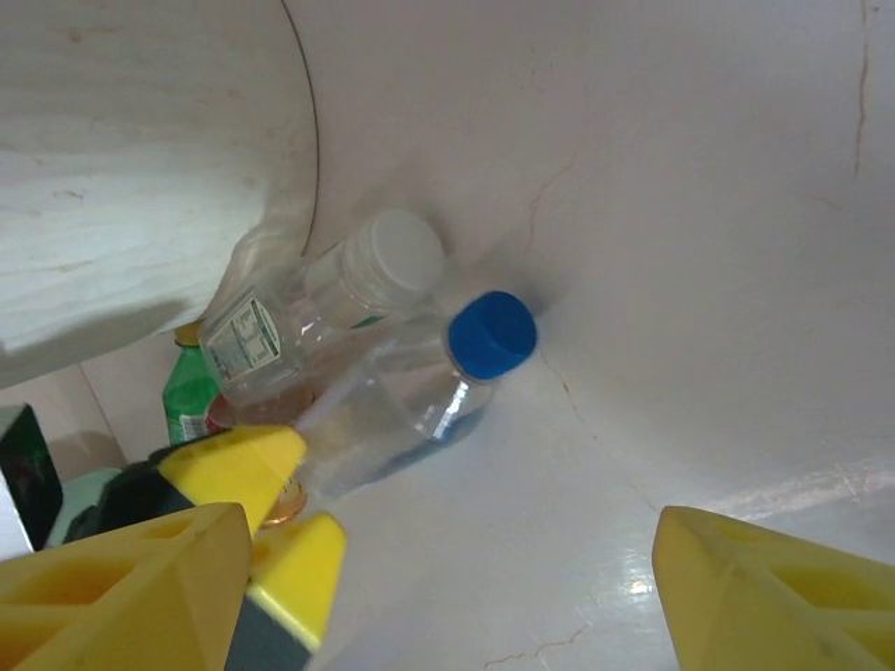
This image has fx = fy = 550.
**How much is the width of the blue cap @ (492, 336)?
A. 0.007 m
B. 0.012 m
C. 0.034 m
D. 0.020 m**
C

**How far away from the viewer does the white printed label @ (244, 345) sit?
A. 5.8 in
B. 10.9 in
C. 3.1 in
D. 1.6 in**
B

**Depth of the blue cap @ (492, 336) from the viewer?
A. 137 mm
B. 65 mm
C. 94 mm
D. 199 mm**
D

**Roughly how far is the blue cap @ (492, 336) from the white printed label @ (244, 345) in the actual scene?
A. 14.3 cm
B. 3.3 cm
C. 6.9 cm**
A

